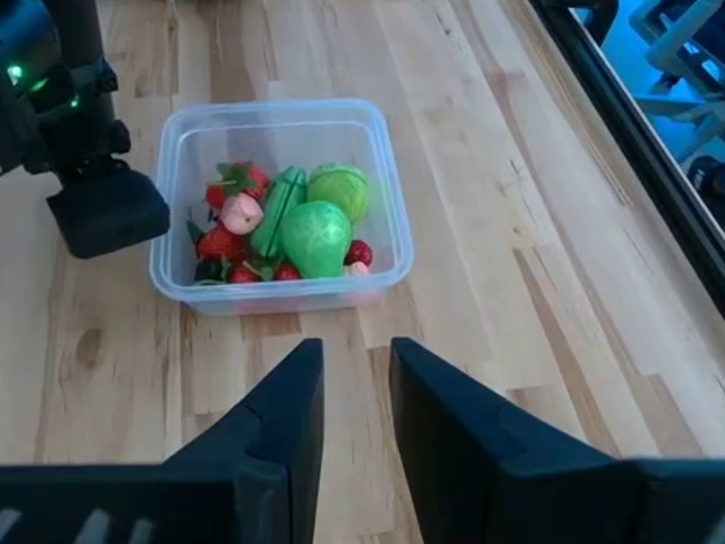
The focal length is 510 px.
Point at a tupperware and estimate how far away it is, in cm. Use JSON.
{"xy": [175, 145], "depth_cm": 37.9}
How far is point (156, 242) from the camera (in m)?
0.326
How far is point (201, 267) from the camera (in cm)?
38.5
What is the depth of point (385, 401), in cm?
34.5
